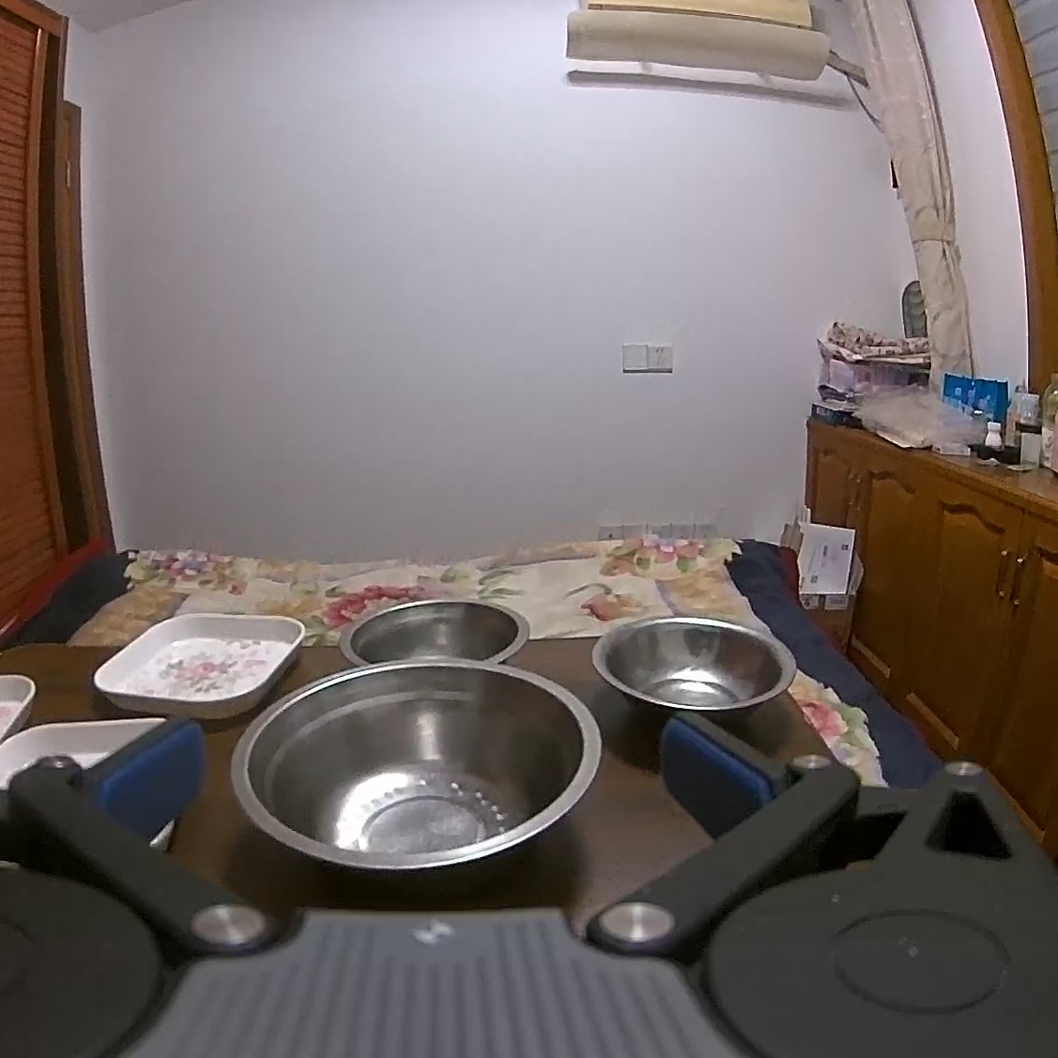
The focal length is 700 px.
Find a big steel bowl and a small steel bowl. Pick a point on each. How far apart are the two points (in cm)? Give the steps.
Big steel bowl: pixel (394, 765), depth ≈ 38.7 cm
Small steel bowl: pixel (472, 630), depth ≈ 51.2 cm
Difference in the image plane ≈ 8.2 cm
Depth difference = 51.2 − 38.7 = 12.5 cm
Total distance = √(difference in the image plane² + depth difference²) = √(8.2² + 12.5²) = 14.9 cm
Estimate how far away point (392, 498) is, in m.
2.361
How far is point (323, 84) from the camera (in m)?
1.959
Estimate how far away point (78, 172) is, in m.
2.075
